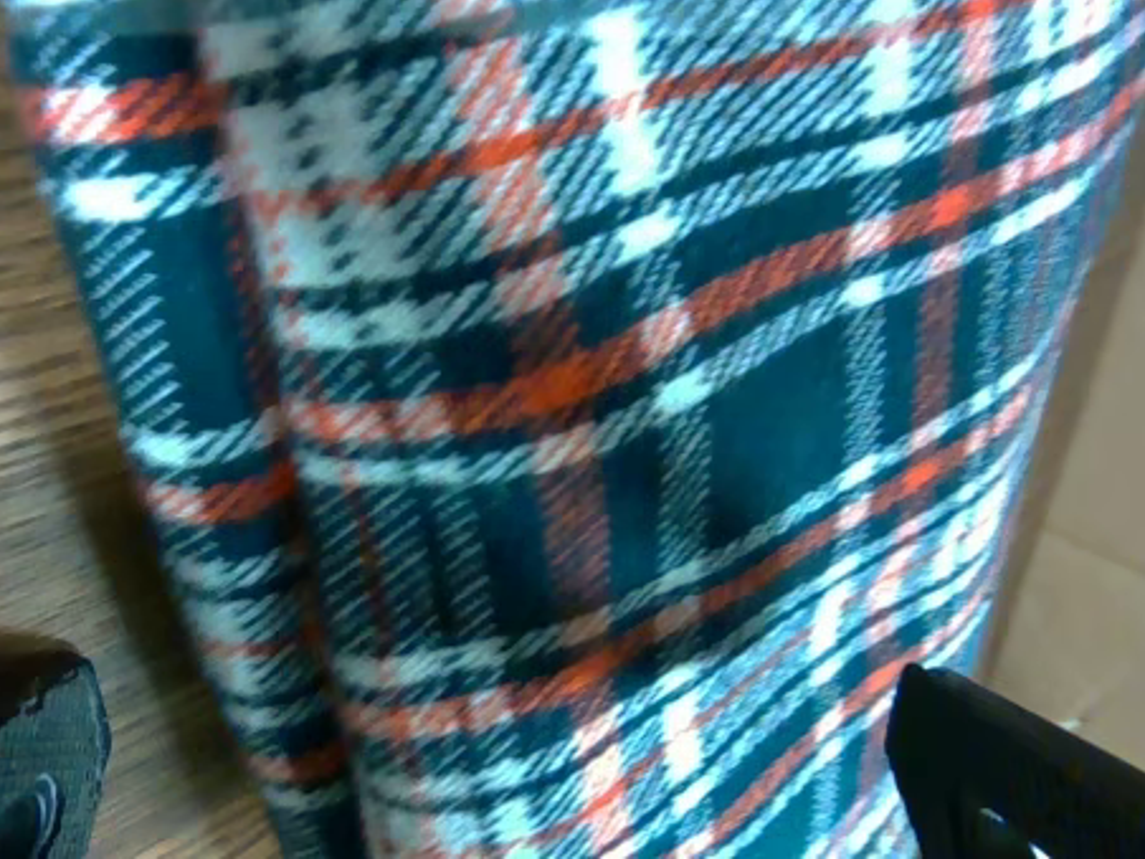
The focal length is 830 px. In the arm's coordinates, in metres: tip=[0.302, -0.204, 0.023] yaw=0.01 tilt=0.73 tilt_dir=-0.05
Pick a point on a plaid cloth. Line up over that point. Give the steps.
Plaid cloth: at (581, 236)
Where the gripper would land: (512, 701)
Error right in the image: about 0.003 m
Error up in the image: about 0.055 m
Image right, in the arm's axes = (cos(yaw), sin(yaw)) = (cos(0.01), sin(0.01)) = (1.000, 0.010)
Image up, in the arm's axes = (-sin(yaw), cos(yaw)) = (-0.010, 1.000)
Move = error right * image right + error up * image up = 0.003 * (1.000, 0.010) + 0.055 * (-0.010, 1.000) = (0.002, 0.055) m
Target = tip + move = (0.302, -0.204) + (0.002, 0.055) = (0.304, -0.149) m
Length of the move = sqrt(0.002^2 + 0.055^2) = 0.055 m
Lined up before moving (within 0.02 m)? 0.055 >= 0.02, so no
